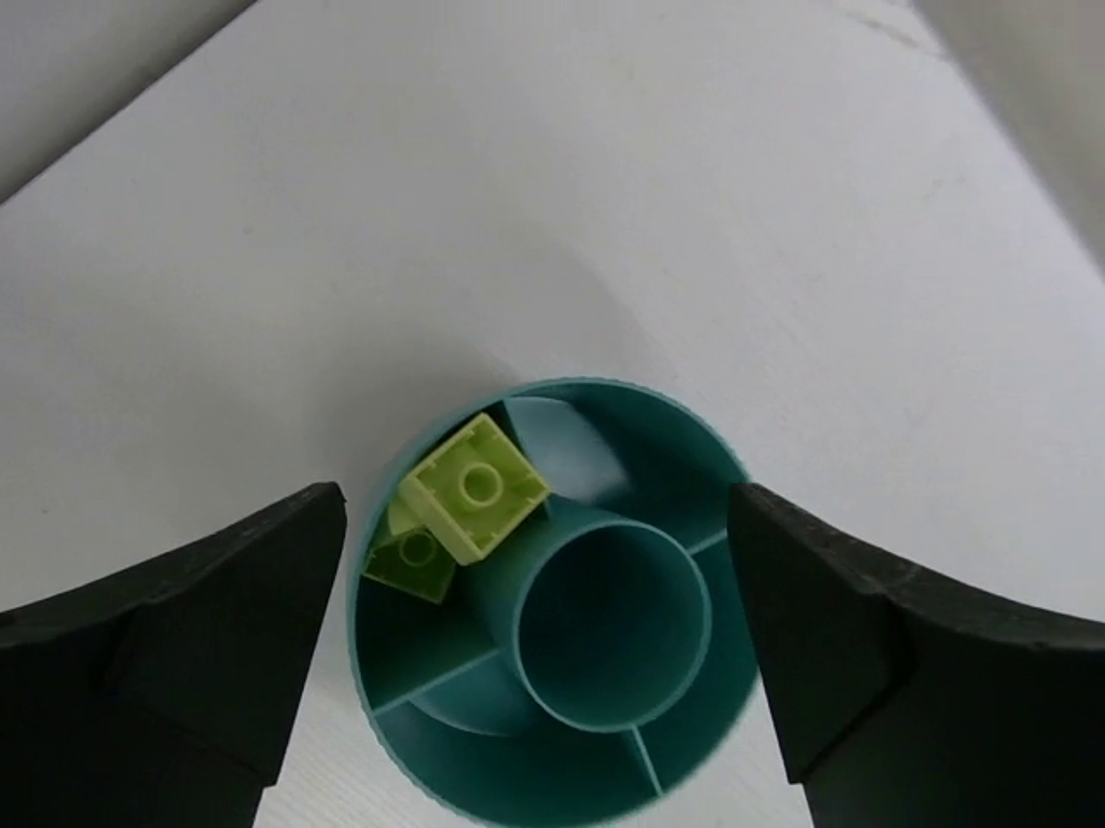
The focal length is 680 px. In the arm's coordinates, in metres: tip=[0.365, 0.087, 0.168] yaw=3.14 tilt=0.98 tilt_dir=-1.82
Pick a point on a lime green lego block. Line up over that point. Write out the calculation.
Lime green lego block: at (477, 487)
Going straight down, the gripper lands at: (477, 487)
Gap right in the picture: about 0.001 m
Gap up in the picture: about 0.000 m
Picture right, in the arm's axes = (cos(yaw), sin(yaw)) = (cos(3.14), sin(3.14)) = (-1.000, 0.002)
Picture up, in the arm's axes = (-sin(yaw), cos(yaw)) = (-0.002, -1.000)
Move = gap right * picture right + gap up * picture up = 0.001 * (-1.000, 0.002) + 0.000 * (-0.002, -1.000) = (-0.001, 0.000) m
Target = tip + move = (0.365, 0.087) + (-0.001, 0.000) = (0.364, 0.087) m
Distance to move = sqrt((-0.001)^2 + 0.000^2) = 0.001 m
Already lined up (within 0.02 m)? 0.001 < 0.02, so yes
